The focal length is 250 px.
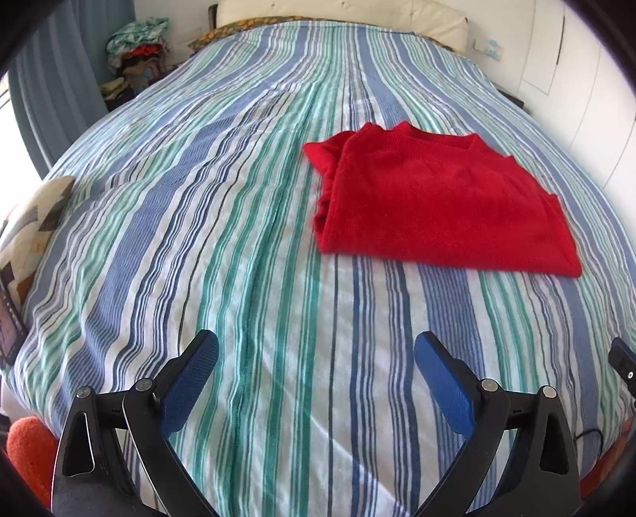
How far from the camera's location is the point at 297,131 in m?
0.327

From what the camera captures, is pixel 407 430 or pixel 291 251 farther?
pixel 291 251

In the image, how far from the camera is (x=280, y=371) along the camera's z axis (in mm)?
154

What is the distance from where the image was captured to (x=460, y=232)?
198 millimetres

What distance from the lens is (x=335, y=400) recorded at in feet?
0.466

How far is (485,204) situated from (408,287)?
0.470 ft

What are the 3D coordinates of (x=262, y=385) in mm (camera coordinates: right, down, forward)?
(-35, 82, 149)

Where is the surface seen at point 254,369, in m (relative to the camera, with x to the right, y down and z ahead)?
(-0.041, 0.072, 0.155)

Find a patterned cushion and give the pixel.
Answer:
(32, 223)

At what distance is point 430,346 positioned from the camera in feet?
0.287

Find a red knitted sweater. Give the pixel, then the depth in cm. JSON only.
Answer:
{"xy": [437, 199], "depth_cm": 21.9}

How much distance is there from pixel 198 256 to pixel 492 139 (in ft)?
1.798

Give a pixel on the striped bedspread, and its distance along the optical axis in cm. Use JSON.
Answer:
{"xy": [239, 239], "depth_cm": 21.0}

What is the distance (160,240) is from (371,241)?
0.201m

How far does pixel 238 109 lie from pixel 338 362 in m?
0.466

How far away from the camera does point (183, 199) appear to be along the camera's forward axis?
0.242 meters

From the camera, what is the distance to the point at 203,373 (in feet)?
0.293

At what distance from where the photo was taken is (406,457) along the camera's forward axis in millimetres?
116

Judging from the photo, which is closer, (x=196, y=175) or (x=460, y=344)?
(x=460, y=344)

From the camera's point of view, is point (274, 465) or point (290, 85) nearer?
point (274, 465)
